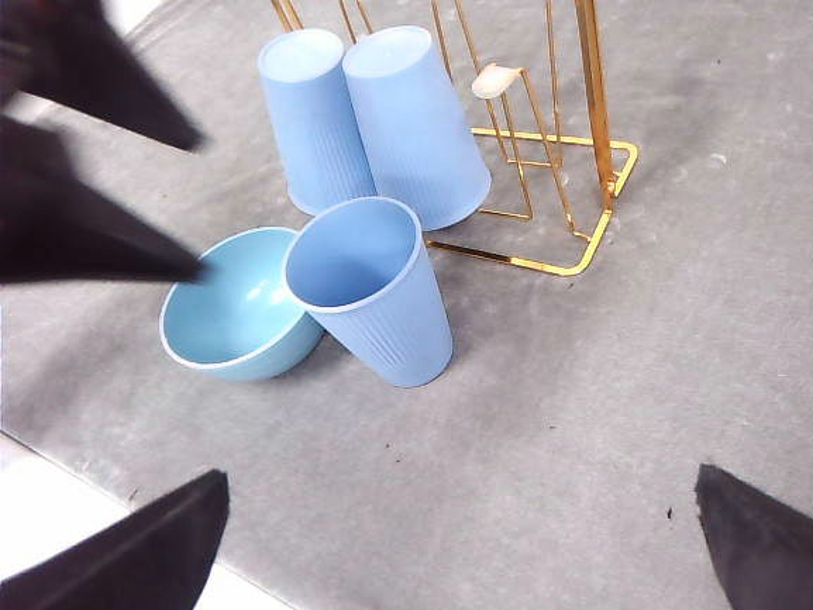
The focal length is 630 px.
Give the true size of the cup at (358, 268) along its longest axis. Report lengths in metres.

0.116 m

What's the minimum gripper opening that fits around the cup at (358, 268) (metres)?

0.070 m

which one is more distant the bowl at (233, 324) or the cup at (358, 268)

the bowl

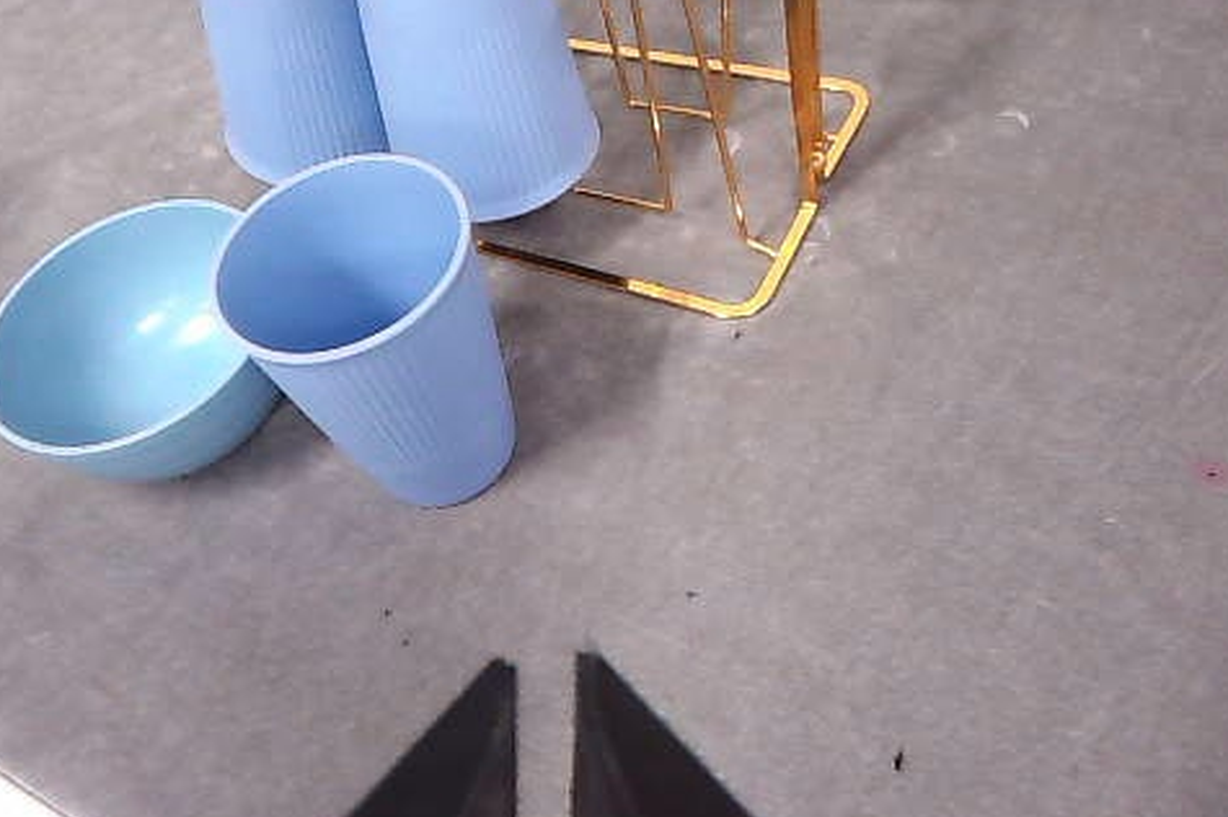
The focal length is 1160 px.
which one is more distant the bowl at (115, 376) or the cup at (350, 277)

the bowl

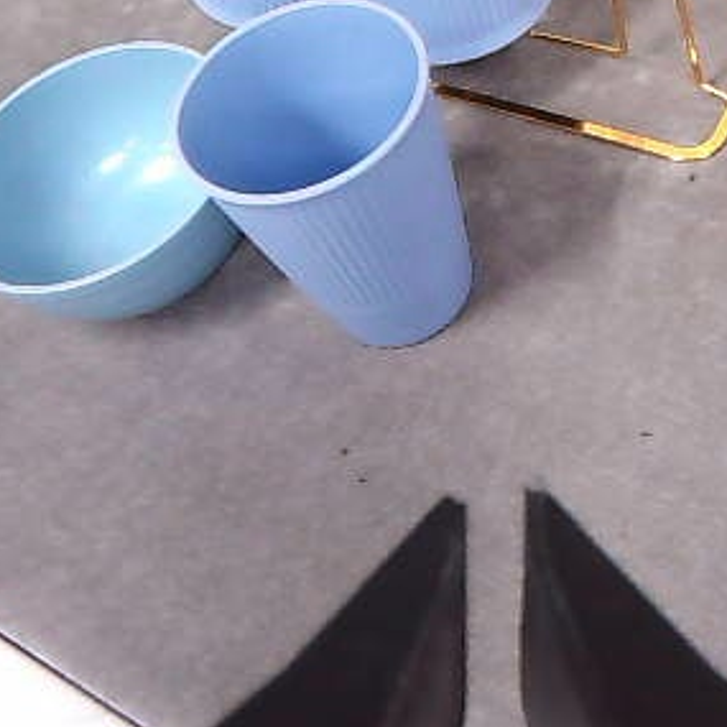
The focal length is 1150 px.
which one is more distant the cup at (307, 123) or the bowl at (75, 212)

the bowl

